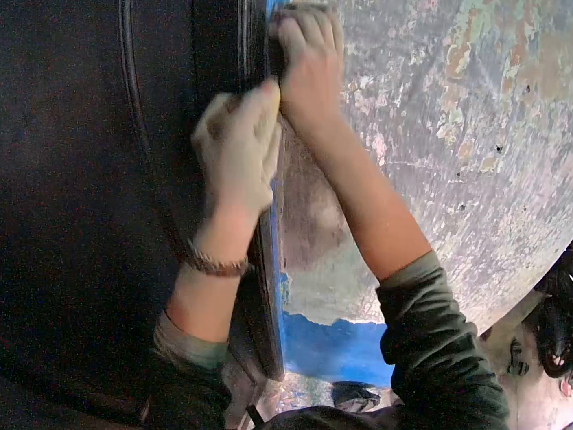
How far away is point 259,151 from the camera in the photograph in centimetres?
19.6

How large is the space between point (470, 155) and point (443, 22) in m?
0.176

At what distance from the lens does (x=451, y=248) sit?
0.364 m

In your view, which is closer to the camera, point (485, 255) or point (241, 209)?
point (241, 209)

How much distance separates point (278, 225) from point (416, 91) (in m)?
0.317

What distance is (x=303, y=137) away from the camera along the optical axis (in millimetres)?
233

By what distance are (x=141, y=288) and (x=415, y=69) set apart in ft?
1.237

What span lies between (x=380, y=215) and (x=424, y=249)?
6.8 cm

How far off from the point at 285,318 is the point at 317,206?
1.432 ft

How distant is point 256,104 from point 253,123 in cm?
1.7

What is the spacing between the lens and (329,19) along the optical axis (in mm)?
195

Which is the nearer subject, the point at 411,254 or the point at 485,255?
the point at 411,254

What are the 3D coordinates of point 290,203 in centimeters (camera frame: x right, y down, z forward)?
(0.6, -1.9, 41.6)

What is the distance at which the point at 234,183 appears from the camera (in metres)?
0.184

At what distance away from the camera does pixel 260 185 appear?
0.209 metres

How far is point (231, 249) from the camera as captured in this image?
206mm

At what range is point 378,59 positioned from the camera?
9.13 inches

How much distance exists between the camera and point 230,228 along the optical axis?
19.6cm

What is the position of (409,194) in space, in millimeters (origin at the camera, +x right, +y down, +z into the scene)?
(177, -29, 329)

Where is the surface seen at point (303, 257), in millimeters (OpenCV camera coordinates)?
(32, 84, 493)

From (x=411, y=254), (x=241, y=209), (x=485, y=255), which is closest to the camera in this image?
(x=241, y=209)

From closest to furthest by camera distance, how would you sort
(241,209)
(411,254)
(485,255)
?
(241,209)
(411,254)
(485,255)
